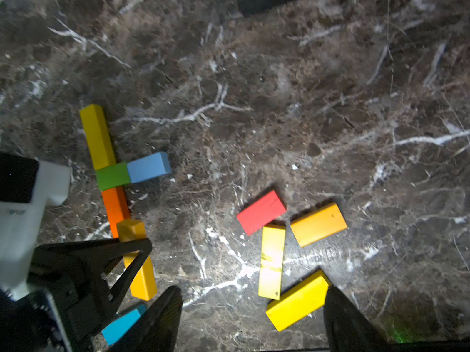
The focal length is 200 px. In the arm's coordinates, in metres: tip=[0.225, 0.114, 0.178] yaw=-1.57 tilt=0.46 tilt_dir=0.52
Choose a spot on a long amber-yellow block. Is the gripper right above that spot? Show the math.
Long amber-yellow block: at (274, 232)
Where the gripper would land: (282, 214)
Gap right in the image: about -0.010 m
Gap up in the image: about -0.023 m
Image right, in the arm's axes = (cos(yaw), sin(yaw)) = (cos(-1.57), sin(-1.57)) = (0.001, -1.000)
Image up, in the arm's axes = (-sin(yaw), cos(yaw)) = (1.000, 0.001)
Move = gap right * image right + gap up * image up = -0.010 * (0.001, -1.000) + (-0.023) * (1.000, 0.001) = (-0.023, 0.010) m
Goal = tip + move = (0.225, 0.114) + (-0.023, 0.010) = (0.202, 0.124) m
Distance to move = sqrt((-0.023)^2 + 0.010^2) = 0.025 m
Lined up (within 0.02 m)? 0.025 >= 0.02, so no
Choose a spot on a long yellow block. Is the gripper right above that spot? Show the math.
Long yellow block: at (303, 298)
Where the gripper would land: (282, 214)
Gap right in the image: about 0.028 m
Gap up in the image: about -0.100 m
Image right, in the arm's axes = (cos(yaw), sin(yaw)) = (cos(-1.57), sin(-1.57)) = (0.001, -1.000)
Image up, in the arm's axes = (-sin(yaw), cos(yaw)) = (1.000, 0.001)
Move = gap right * image right + gap up * image up = 0.028 * (0.001, -1.000) + (-0.100) * (1.000, 0.001) = (-0.100, -0.028) m
Goal = tip + move = (0.225, 0.114) + (-0.100, -0.028) = (0.125, 0.086) m
Distance to move = sqrt((-0.100)^2 + (-0.028)^2) = 0.104 m
Lined up (within 0.02 m)? 0.104 >= 0.02, so no
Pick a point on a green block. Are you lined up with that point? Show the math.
Green block: at (113, 176)
Where the gripper would land: (282, 214)
Gap right in the image: about -0.253 m
Gap up in the image: about 0.040 m
Image right, in the arm's axes = (cos(yaw), sin(yaw)) = (cos(-1.57), sin(-1.57)) = (0.001, -1.000)
Image up, in the arm's axes = (-sin(yaw), cos(yaw)) = (1.000, 0.001)
Move = gap right * image right + gap up * image up = -0.253 * (0.001, -1.000) + 0.040 * (1.000, 0.001) = (0.040, 0.253) m
Goal = tip + move = (0.225, 0.114) + (0.040, 0.253) = (0.265, 0.367) m
Distance to move = sqrt(0.040^2 + 0.253^2) = 0.256 m
Lined up (within 0.02 m)? 0.256 >= 0.02, so no
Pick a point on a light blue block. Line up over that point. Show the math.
Light blue block: at (148, 167)
Where the gripper would land: (282, 214)
Gap right in the image: about -0.190 m
Gap up in the image: about 0.053 m
Image right, in the arm's axes = (cos(yaw), sin(yaw)) = (cos(-1.57), sin(-1.57)) = (0.001, -1.000)
Image up, in the arm's axes = (-sin(yaw), cos(yaw)) = (1.000, 0.001)
Move = gap right * image right + gap up * image up = -0.190 * (0.001, -1.000) + 0.053 * (1.000, 0.001) = (0.053, 0.190) m
Goal = tip + move = (0.225, 0.114) + (0.053, 0.190) = (0.278, 0.304) m
Distance to move = sqrt(0.053^2 + 0.190^2) = 0.197 m
Lined up before moving (within 0.02 m)? 0.197 >= 0.02, so no
